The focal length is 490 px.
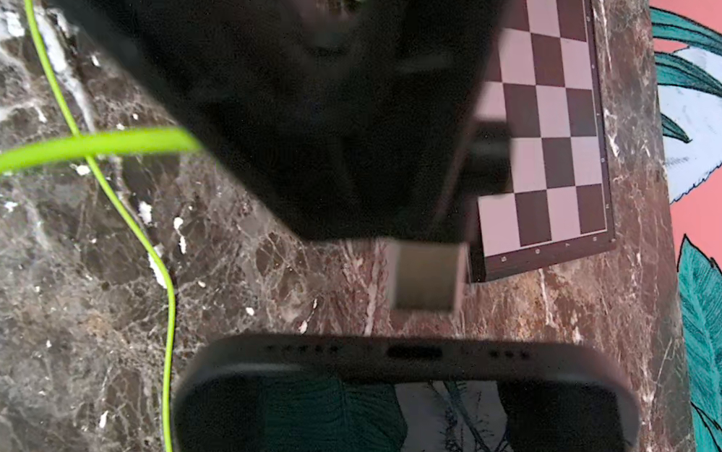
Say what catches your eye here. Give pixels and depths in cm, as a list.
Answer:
- port (413,354): 6.4 cm

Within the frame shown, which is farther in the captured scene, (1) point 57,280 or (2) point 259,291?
(2) point 259,291

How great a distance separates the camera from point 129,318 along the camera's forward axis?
0.680 ft

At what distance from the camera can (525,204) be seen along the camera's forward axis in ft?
0.99

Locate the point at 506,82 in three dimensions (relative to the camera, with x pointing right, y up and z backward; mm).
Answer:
(90, 81, -297)

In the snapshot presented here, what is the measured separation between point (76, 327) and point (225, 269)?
0.06 m

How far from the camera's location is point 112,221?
207 mm

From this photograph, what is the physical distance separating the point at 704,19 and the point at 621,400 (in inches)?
20.80

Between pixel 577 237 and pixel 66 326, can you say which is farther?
pixel 577 237

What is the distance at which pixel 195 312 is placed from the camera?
0.725ft

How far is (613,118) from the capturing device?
1.354 ft

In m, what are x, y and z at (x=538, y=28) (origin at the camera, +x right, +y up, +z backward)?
(0.117, 0.120, -0.317)

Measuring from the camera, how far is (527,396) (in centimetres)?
6.5

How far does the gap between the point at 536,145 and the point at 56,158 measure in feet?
0.85

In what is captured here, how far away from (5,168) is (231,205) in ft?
0.28

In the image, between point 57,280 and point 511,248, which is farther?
point 511,248

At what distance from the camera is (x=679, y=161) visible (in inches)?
19.05

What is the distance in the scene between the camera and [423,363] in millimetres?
64
